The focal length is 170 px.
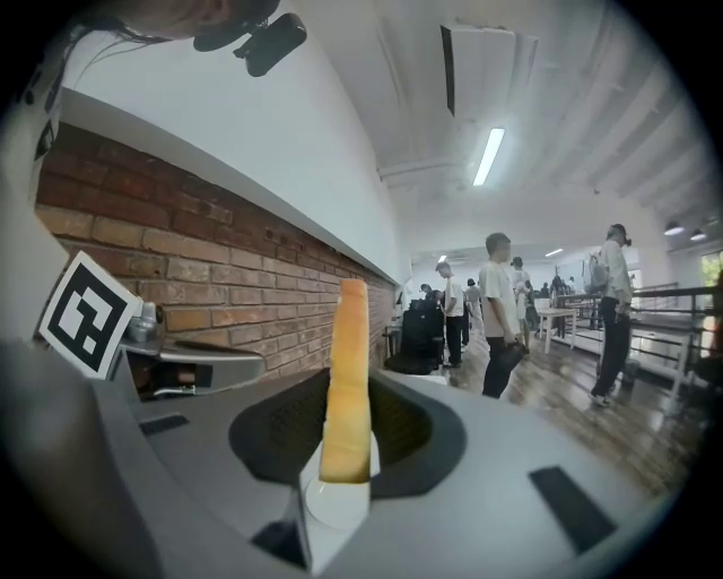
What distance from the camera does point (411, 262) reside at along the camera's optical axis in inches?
154.98

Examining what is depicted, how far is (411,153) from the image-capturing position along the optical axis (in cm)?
197.8

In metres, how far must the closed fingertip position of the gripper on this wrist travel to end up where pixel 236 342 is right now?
0.476

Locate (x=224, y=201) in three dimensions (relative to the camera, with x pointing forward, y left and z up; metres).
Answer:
(0.386, 0.383, 0.252)

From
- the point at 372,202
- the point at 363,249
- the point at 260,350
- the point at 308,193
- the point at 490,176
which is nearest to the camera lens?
the point at 260,350

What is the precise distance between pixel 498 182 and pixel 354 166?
3.338 m

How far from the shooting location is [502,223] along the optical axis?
267.8 cm

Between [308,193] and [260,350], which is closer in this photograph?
[260,350]

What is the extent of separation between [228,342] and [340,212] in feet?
2.407

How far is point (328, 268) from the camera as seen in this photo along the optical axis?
3.098 feet

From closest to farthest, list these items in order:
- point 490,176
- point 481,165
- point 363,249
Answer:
point 363,249 → point 481,165 → point 490,176

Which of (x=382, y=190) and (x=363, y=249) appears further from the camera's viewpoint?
(x=382, y=190)

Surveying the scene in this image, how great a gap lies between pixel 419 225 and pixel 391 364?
2774 millimetres

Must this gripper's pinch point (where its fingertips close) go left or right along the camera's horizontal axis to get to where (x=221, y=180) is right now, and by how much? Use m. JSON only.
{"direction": "left", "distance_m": 0.332}

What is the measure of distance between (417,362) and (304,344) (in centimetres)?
132.6

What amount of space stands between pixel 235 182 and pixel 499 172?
3.894 m

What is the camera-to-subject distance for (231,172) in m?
0.299

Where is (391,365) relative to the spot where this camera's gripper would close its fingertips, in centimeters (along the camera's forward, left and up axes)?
(147.0, -34.4, -70.0)

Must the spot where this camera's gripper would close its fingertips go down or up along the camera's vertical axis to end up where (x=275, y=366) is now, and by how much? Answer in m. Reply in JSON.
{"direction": "down", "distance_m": 0.225}

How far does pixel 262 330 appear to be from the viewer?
0.517m

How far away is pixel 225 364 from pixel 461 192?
388.0 cm

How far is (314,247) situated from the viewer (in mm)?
827

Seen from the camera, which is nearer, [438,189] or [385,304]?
[385,304]

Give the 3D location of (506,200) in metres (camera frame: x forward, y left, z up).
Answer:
(2.593, -3.064, 1.816)

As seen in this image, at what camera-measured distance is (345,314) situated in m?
0.108

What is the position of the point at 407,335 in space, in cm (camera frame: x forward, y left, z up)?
(194.9, -59.7, -54.9)

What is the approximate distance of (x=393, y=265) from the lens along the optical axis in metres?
2.259
